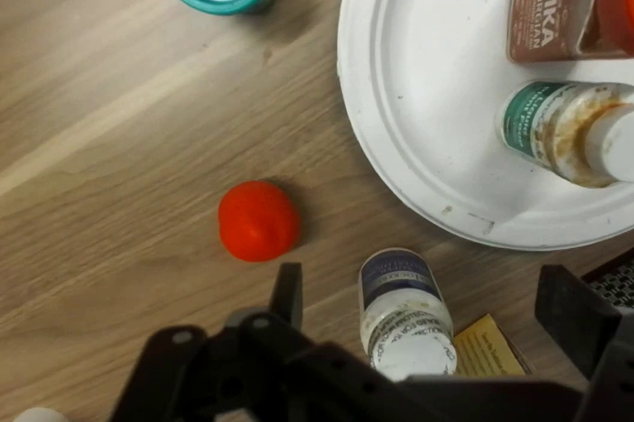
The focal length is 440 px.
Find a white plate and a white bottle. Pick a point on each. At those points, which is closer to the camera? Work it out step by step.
White plate: pixel (430, 77), depth ≈ 23.7 cm
White bottle: pixel (406, 327), depth ≈ 19.3 cm
Depths: 19.3 < 23.7
Closer: white bottle
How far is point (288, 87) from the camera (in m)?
0.242
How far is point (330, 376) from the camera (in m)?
0.087
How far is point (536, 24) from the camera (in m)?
0.197
